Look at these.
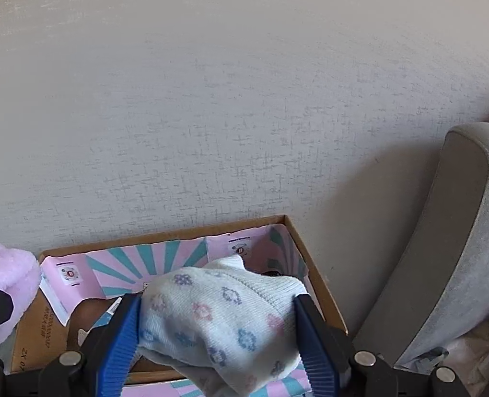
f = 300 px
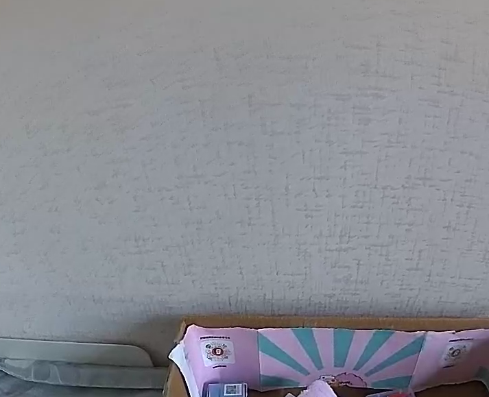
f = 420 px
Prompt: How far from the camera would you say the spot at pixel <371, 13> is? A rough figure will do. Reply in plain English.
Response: 23 centimetres, roughly.

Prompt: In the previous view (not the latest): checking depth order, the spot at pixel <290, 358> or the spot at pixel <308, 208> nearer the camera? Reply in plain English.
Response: The nearer one is the spot at pixel <290, 358>.

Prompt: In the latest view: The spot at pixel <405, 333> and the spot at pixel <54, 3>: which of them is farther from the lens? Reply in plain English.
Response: It would be the spot at pixel <405, 333>.

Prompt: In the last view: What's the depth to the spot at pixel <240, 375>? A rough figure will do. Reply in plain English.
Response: Roughly 35 centimetres.

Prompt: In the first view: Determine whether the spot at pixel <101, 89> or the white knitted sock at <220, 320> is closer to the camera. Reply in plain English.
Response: That would be the white knitted sock at <220, 320>.

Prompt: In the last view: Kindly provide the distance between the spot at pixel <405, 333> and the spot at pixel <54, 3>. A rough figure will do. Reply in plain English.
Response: Just about 36 centimetres.

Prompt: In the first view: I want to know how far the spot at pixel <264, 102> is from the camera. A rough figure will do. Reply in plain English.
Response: I'd say 29 centimetres.

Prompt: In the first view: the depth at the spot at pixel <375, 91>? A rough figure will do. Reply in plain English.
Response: Depth: 30 centimetres.

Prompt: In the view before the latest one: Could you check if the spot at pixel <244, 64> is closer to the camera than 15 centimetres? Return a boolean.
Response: false

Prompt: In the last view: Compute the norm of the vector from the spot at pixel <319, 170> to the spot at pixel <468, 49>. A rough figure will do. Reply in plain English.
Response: 13 centimetres

